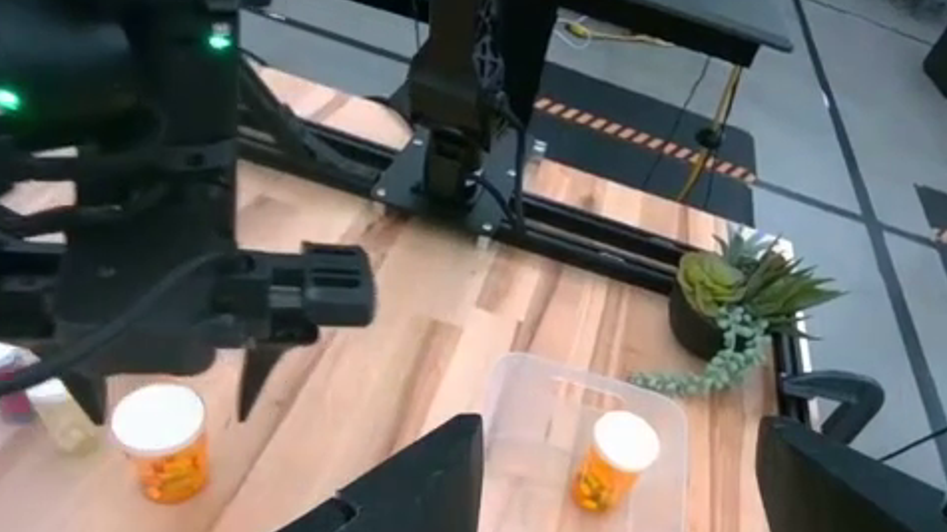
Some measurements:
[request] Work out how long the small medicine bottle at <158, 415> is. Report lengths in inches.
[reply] 2.8 in
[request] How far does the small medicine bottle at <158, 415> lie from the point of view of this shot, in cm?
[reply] 36.2 cm
